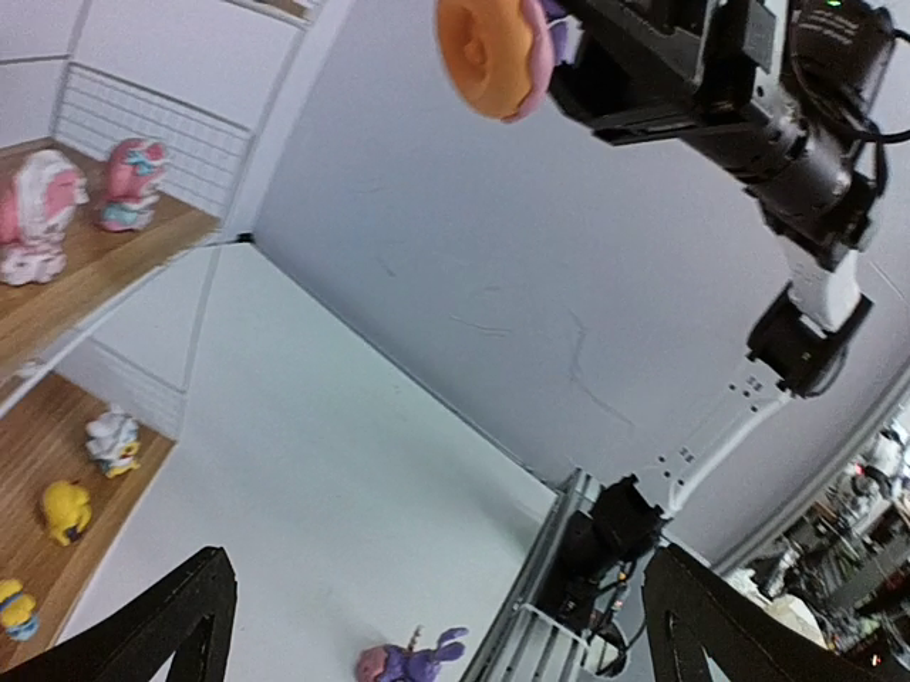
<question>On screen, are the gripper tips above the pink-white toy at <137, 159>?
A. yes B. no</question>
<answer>B</answer>
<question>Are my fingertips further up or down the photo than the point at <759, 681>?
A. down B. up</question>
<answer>B</answer>
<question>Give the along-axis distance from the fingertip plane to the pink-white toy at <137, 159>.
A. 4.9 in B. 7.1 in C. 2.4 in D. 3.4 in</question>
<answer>B</answer>
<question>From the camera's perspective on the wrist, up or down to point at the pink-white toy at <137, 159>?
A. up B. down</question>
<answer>A</answer>
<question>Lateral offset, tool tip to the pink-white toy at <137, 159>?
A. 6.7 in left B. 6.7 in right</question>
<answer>A</answer>
